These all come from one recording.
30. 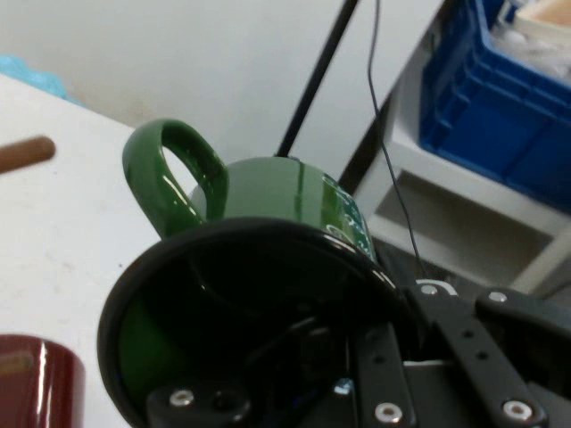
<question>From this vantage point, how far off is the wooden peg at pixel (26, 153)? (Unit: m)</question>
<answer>Roughly 0.181 metres from the viewpoint.</answer>
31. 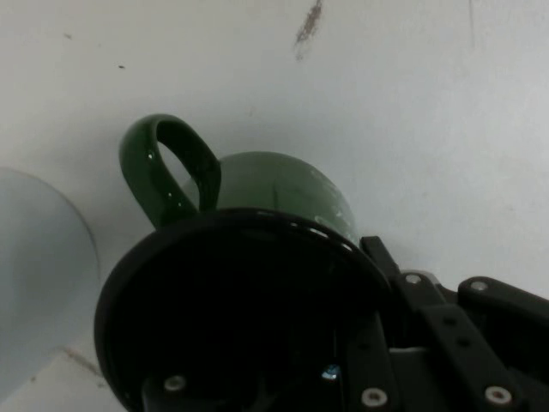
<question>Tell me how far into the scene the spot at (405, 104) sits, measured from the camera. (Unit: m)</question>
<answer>Roughly 0.243 metres.</answer>
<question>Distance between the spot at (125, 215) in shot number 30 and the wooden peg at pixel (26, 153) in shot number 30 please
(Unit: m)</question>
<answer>approx 0.404 metres</answer>
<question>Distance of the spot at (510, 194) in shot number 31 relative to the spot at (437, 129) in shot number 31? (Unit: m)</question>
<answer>approx 0.046 metres</answer>
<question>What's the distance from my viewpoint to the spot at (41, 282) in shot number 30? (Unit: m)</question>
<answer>About 0.488 metres from the camera.</answer>
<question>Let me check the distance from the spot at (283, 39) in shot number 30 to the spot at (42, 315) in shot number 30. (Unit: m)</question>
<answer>About 0.643 metres apart.</answer>
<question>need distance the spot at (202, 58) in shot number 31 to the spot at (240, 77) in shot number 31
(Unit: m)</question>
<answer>0.020 metres or so.</answer>
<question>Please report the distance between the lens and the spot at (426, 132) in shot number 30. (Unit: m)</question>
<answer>Close to 1.046 metres.</answer>
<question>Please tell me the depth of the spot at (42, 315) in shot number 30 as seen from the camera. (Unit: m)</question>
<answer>0.467 metres.</answer>
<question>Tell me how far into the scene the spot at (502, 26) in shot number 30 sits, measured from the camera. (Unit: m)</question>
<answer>Roughly 1.077 metres.</answer>
